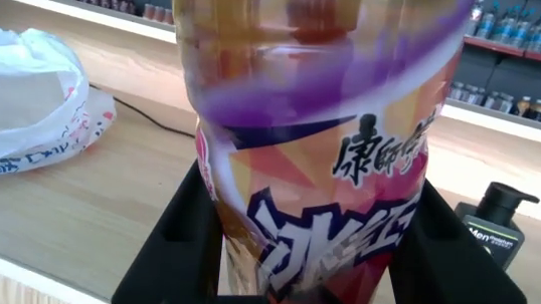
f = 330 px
Q1. I want to know how far the surface at <413, 95> is from the camera.
A1. Around 62 millimeters.

Q2. what depth is the surface at <334, 141> at
A2. 63 millimeters, roughly.

Q3. Estimate the camera's range to the surface at <127, 61>.
A3. 739 millimeters, roughly.

Q4. In terms of distance to the camera, which is greater: the surface at <87, 134> or the surface at <322, 237>?
A4. It would be the surface at <87, 134>.

Q5. Is it the surface at <334, 286> or the surface at <514, 4> that's closer to the camera?
A5. That's the surface at <334, 286>.

Q6. What distance is there between the surface at <514, 4> and the surface at <334, 286>?
A6. Straight line: 2158 millimeters.

Q7. Measure how far the surface at <87, 134> and the surface at <127, 61> are from each other.
A7. About 351 millimeters, straight-line.

